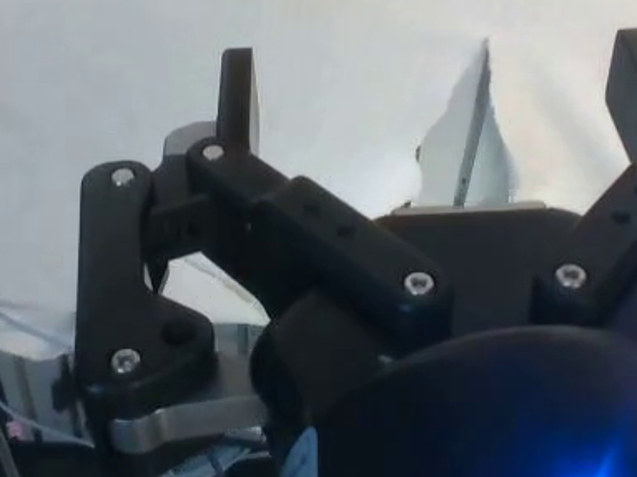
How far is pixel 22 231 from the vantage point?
2.578ft

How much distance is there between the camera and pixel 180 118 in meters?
0.696

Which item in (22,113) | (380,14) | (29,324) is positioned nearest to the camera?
(380,14)

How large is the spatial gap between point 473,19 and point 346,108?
10.7 cm

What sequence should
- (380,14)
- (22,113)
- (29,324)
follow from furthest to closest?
(29,324)
(22,113)
(380,14)

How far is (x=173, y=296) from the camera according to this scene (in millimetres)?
821

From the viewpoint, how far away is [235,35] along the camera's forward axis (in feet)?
2.111

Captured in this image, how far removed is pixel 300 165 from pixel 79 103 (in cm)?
16.0

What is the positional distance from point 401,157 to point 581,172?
127 mm

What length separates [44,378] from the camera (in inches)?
36.60

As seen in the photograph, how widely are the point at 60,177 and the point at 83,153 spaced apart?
0.105 ft

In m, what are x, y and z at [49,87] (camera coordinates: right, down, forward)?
(-0.182, -0.102, 0.678)

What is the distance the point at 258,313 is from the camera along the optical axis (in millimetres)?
833

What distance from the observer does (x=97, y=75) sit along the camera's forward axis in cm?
67.0

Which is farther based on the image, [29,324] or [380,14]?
[29,324]

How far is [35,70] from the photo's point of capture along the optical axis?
66.9 cm

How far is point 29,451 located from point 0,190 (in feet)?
1.224

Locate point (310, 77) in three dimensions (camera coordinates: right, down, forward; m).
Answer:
(-0.006, -0.107, 0.666)

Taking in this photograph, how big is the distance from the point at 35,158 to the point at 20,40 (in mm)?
105

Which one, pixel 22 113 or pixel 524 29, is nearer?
pixel 524 29

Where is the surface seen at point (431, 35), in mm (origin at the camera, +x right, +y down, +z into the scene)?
(72, -129, 639)

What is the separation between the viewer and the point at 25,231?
78.5cm
